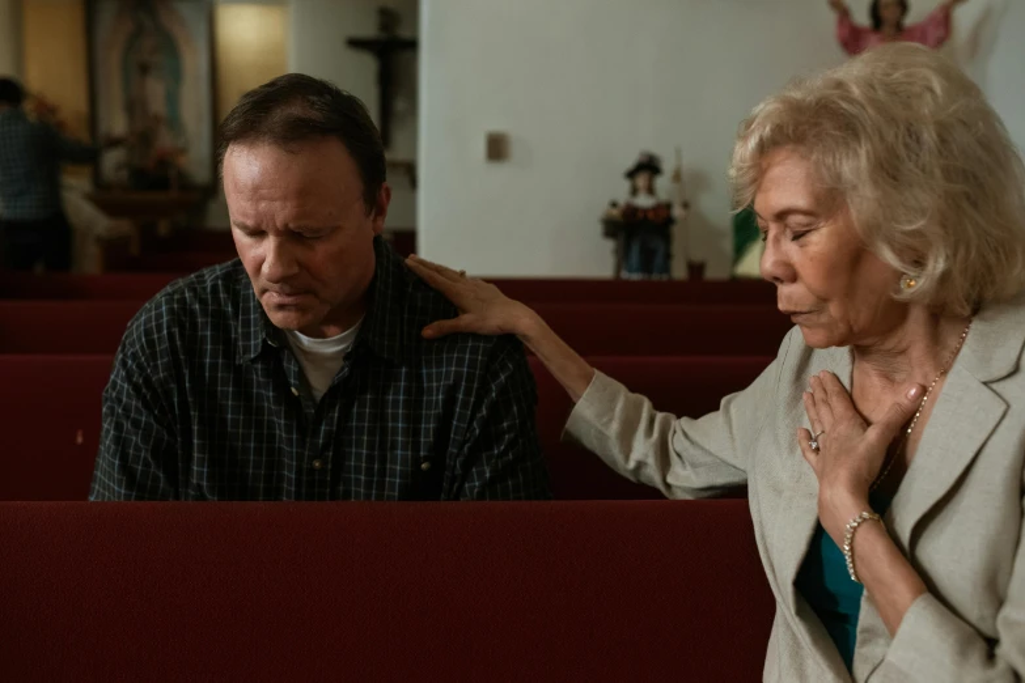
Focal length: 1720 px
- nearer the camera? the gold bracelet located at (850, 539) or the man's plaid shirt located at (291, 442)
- the gold bracelet
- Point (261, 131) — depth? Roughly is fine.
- 183 cm
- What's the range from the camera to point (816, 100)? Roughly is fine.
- 159 cm
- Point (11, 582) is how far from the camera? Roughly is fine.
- 161 cm
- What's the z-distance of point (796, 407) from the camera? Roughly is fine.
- 174 cm
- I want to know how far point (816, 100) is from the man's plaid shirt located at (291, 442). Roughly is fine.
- 72 cm
